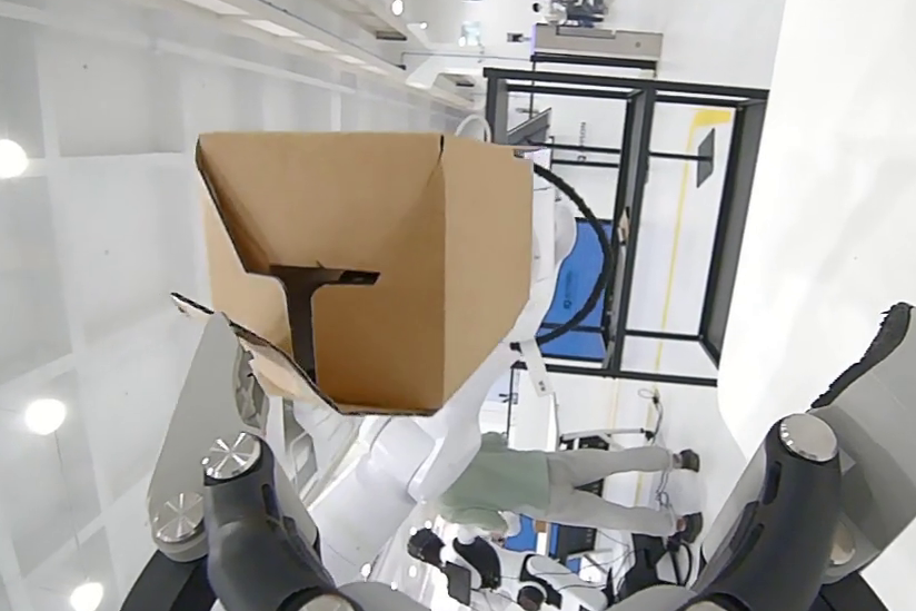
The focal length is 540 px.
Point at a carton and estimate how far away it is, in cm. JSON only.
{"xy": [412, 256], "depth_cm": 15.9}
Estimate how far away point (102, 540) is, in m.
3.55
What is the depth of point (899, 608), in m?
0.31
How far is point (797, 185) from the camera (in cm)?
48.5
